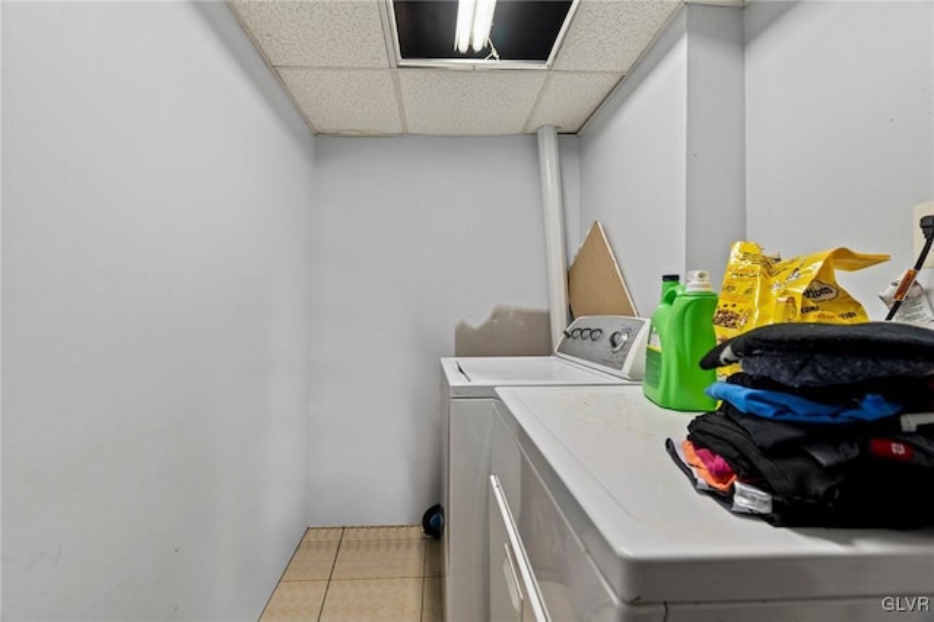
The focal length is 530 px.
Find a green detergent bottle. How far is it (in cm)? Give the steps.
Pixel: (682, 345)
Opposite edges: (673, 409), (691, 272)
Apparent size = sqrt((691 - 673)^2 + (409 - 272)^2) = 138 px
True size: about 31.3 cm
Depth = focal length * true size / apparent size = 530 * 31.3 / 138 = 120.2 cm
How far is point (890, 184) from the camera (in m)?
1.160
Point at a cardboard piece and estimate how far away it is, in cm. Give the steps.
Pixel: (597, 279)
Opposite edges: (591, 225), (604, 314)
Apparent size = sqrt((604 - 591)^2 + (314 - 225)^2) = 90 px
True size: about 36.9 cm
Depth = focal length * true size / apparent size = 530 * 36.9 / 90 = 217.3 cm
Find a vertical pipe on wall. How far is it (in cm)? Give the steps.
Pixel: (553, 228)
Opposite edges: (547, 126), (556, 345)
Apparent size = sqrt((556 - 547)^2 + (345 - 126)^2) = 219 px
True size: about 97.5 cm
Depth = focal length * true size / apparent size = 530 * 97.5 / 219 = 236.0 cm
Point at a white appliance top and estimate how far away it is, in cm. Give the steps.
Pixel: (561, 368)
Opposite edges: (447, 383), (644, 342)
Apparent size = sqrt((644 - 447)^2 + (383 - 342)^2) = 201 px
True size: about 67.1 cm
Depth = focal length * true size / apparent size = 530 * 67.1 / 201 = 176.9 cm
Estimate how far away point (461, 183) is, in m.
2.447
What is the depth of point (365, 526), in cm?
241.0
